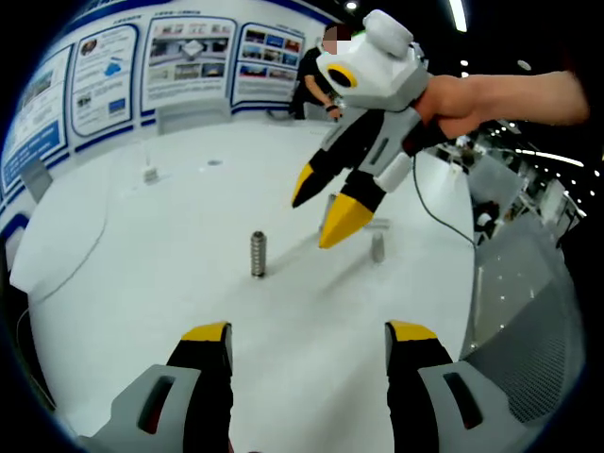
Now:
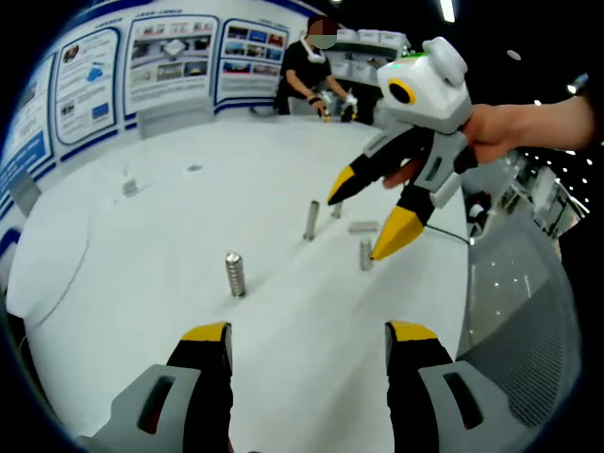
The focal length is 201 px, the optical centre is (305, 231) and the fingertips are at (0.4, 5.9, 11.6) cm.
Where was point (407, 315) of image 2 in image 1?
[413, 313]
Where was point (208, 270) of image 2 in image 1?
[222, 256]
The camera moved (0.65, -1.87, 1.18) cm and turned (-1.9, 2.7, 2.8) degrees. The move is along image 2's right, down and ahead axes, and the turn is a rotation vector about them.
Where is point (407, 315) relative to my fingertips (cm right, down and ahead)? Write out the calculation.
In image 1: (413, 313)
Lens distortion: too large to triangulate
Estimated depth: about 20.1 cm
Right of the camera: about 12.0 cm
Down from the camera: about 10.0 cm
From the fingertips = (right, down, depth) - fingertips = (12.0, 10.0, 20.1) - (0.4, 5.9, 11.6) = (11.6, 4.1, 8.5) cm
Between the fingers? no
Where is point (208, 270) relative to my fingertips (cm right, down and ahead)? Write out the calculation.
In image 1: (222, 256)
Lens distortion: too large to triangulate
Estimated depth: about 21.2 cm
Right of the camera: about -11.4 cm
Down from the camera: about 4.6 cm
From the fingertips = (right, down, depth) - fingertips = (-11.4, 4.6, 21.2) - (0.4, 5.9, 11.6) = (-11.8, -1.3, 9.6) cm
Between the fingers? no
